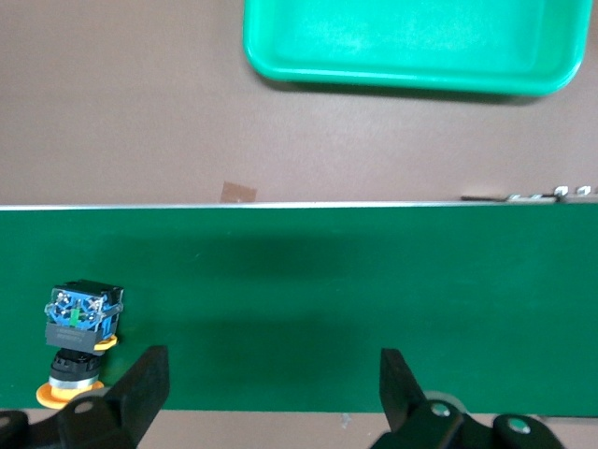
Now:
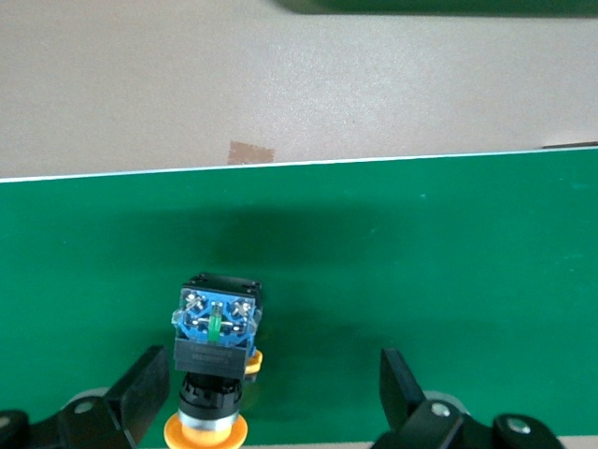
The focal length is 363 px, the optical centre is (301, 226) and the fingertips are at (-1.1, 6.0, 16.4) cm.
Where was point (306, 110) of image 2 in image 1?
[281, 161]
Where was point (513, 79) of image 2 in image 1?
[439, 145]
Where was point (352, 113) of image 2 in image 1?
[316, 165]
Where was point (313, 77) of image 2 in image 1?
[287, 137]
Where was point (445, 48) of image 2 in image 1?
[388, 120]
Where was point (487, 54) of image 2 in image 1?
[419, 126]
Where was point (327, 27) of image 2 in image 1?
[299, 101]
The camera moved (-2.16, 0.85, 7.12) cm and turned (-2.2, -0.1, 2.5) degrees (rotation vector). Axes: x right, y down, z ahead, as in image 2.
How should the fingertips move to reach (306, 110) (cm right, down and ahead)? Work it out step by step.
Match in image 1: (281, 161)
Lens distortion: small
Without the rotation = (281, 161) rotated by (2.2, 0.1, -2.5) degrees = (278, 147)
Parallax in y = 147 - 110 = 37 px
Pixels from centre = 147 - 226 = -79 px
Depth = (focal length * move down - pixels from centre * move ahead) / parallax = (363 * 0.85 - (-79) * 7.12) / 37 = (308.55 - (-562.48)) / 37 = 871.03 / 37 = 23.5 cm
Right of the camera = (x - centre x) * depth / focal length = (306 - 301) * 23.5 / 363 = 0.3 cm
Down from the camera = (y - centre y) * depth / focal length = (110 - 226) * 23.5 / 363 = -7.5 cm
From the fingertips = (right, down, depth) - fingertips = (0.3, -7.5, 23.5) - (-1.1, 6.0, 16.4) = (1.4, -13.5, 7.1) cm
If I closed now, would that point be between the fingertips? no
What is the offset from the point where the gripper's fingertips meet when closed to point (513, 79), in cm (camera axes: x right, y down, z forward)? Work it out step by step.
Match in image 1: (439, 145)
Lens distortion: small
Without the rotation = (439, 145) rotated by (2.2, 0.1, -2.5) degrees = (437, 124)
Parallax in x = 437 - 513 = -76 px
Pixels from centre = 437 - 301 = 136 px
Depth = (focal length * move right - pixels from centre * move ahead) / parallax = (363 * (-2.16) - 136 * 7.12) / (-76) = (-784.08 - 968.32) / (-76) = -1752.4 / (-76) = 23.1 cm
Right of the camera ≈ 13.7 cm
Down from the camera ≈ -9.4 cm
From the fingertips = (right, down, depth) - fingertips = (13.7, -9.4, 23.1) - (-1.1, 6.0, 16.4) = (14.8, -15.4, 6.7) cm
If I closed now, would that point be between the fingertips? no
